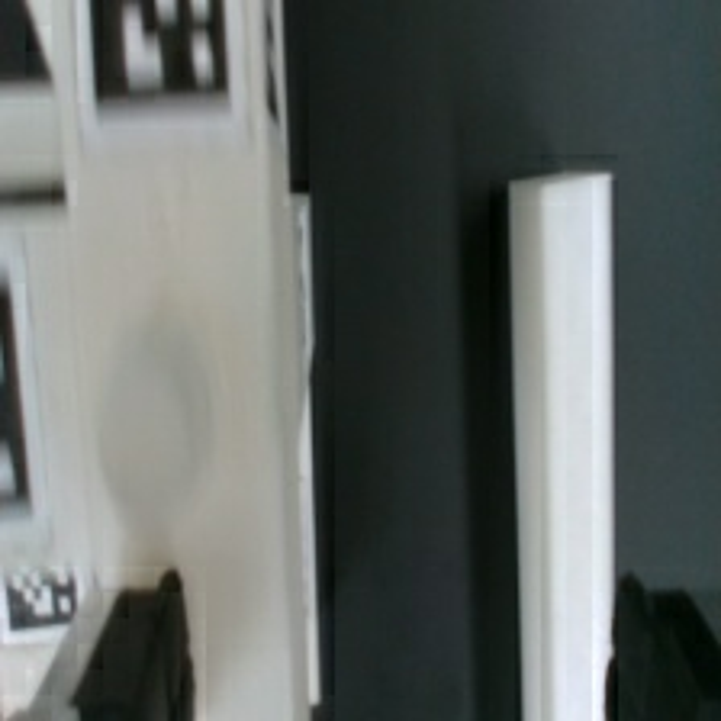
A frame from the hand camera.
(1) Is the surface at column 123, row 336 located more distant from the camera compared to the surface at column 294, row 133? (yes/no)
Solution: No
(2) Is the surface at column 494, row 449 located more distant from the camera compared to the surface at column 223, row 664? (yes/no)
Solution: Yes
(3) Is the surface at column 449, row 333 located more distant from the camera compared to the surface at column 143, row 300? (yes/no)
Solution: Yes
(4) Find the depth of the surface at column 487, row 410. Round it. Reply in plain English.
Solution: Roughly 19 cm from the viewpoint.
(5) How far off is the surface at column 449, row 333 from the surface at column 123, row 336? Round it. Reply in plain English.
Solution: Around 12 cm.
